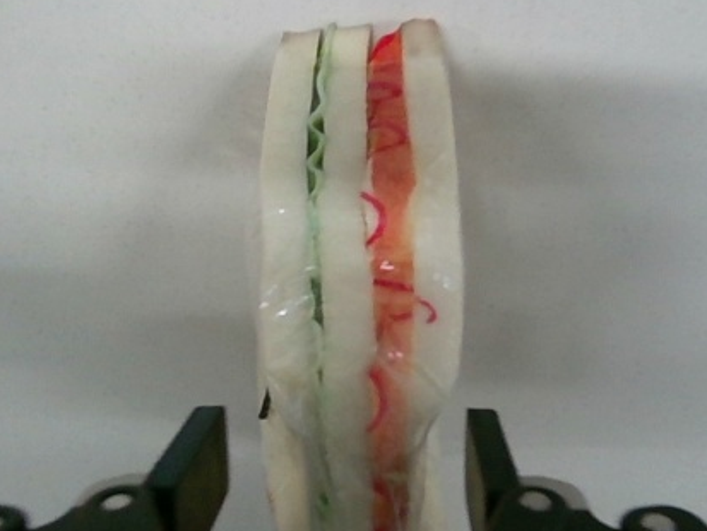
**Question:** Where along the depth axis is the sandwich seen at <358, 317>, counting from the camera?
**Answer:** Around 14.1 cm.

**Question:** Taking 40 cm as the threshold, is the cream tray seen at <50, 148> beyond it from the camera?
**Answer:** nope

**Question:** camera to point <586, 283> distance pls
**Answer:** Roughly 22.6 cm.

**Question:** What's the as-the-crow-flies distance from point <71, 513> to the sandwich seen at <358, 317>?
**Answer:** They're about 6.2 cm apart.

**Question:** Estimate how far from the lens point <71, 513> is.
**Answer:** 11.7 cm, roughly.

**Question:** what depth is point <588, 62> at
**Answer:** Somewhere near 19.4 cm.

